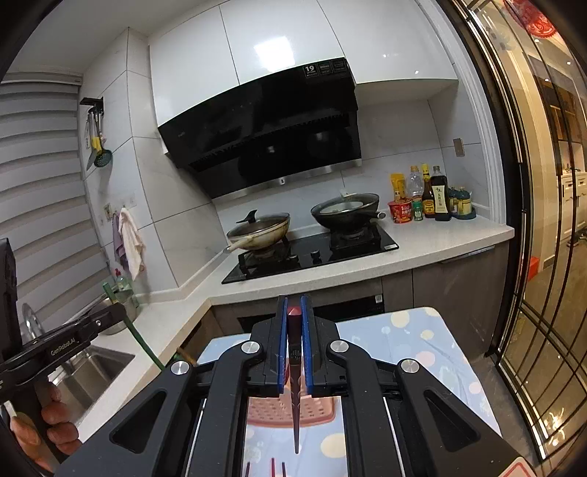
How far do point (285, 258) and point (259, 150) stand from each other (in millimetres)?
553

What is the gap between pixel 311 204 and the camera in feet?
4.21

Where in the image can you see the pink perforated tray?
[287, 414]

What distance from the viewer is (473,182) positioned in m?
0.83

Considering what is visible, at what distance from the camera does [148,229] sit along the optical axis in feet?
2.69

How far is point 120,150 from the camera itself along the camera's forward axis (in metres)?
0.72

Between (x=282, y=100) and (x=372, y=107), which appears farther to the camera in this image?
(x=372, y=107)

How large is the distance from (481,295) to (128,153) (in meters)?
1.65

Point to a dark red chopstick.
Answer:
(294, 352)

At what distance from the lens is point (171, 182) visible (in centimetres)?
95.3

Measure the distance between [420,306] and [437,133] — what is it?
101.8cm

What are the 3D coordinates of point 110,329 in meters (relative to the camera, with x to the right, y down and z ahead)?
(-0.785, 0.353, 0.682)

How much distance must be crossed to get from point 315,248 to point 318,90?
2.324 ft

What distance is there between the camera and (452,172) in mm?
1025

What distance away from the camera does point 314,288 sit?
0.79 m

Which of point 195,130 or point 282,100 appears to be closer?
point 282,100

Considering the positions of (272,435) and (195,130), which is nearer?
(272,435)

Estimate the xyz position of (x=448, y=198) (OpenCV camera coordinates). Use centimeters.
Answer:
(74.5, -23.3, 90.5)

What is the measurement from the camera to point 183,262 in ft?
3.17
